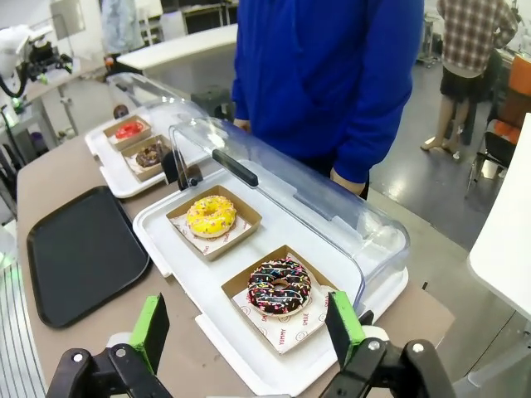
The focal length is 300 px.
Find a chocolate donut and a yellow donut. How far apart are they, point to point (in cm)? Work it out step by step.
Chocolate donut: pixel (271, 302), depth: about 40.9 cm
Yellow donut: pixel (211, 217), depth: about 54.2 cm
Difference in the image plane: about 15.8 cm
Depth difference = 54.2 - 40.9 = 13.3 cm
Total distance = sqrt(difference in the image plane^2 + depth difference^2) = sqrt(15.8^2 + 13.3^2) = 20.7 cm
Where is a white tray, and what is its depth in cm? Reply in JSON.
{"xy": [124, 186], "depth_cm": 68.2}
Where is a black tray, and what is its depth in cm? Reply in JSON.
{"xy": [87, 256], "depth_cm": 53.3}
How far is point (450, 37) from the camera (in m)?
1.466
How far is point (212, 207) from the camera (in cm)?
56.3
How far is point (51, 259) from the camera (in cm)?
52.8
